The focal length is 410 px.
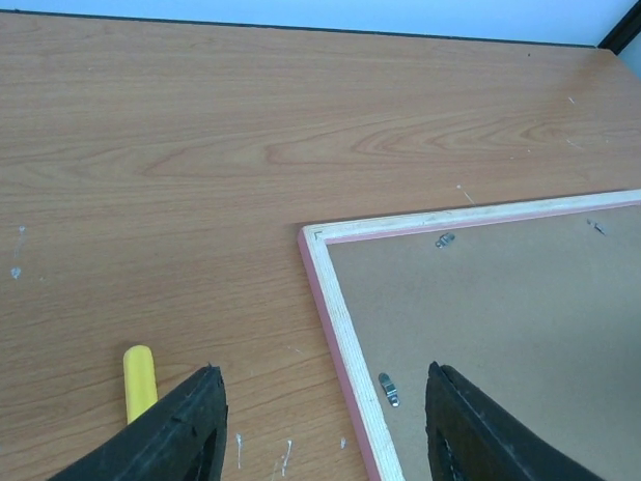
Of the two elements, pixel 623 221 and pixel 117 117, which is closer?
pixel 117 117

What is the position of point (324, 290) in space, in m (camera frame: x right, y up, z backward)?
(0.003, -0.038, -0.305)

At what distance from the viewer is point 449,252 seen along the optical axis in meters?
0.37

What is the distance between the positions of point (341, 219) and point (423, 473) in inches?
7.99

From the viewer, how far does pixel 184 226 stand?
0.32 meters

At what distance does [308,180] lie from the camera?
0.37 m

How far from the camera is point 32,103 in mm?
342

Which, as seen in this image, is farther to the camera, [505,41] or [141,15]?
[505,41]

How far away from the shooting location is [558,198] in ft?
1.45

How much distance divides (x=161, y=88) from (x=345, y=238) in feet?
0.76

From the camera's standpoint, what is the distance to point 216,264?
1.006 feet

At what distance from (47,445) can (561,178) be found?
53.8 cm

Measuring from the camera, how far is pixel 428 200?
39.9cm

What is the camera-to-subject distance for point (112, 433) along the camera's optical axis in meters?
0.23

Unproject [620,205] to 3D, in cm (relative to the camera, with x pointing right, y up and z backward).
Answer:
(35.4, 4.1, -47.4)

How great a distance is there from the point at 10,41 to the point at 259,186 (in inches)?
10.60

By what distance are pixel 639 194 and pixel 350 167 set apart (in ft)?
1.21

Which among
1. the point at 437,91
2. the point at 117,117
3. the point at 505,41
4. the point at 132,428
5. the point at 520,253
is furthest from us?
the point at 505,41

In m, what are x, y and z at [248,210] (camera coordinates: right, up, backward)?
(-0.060, 0.025, -0.340)

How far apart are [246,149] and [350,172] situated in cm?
10.0

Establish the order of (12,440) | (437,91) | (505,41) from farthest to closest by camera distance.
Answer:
(505,41) → (437,91) → (12,440)

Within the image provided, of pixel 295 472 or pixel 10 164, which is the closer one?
pixel 295 472

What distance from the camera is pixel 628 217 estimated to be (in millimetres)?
467
